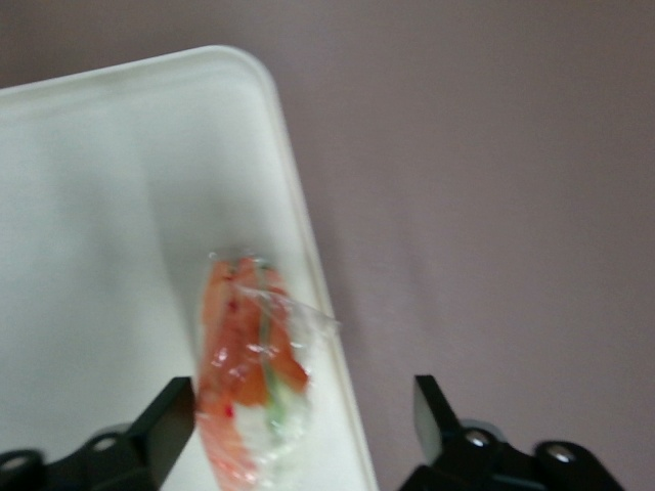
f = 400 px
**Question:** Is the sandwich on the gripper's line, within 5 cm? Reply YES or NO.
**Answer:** YES

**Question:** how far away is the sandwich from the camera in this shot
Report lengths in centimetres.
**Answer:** 17

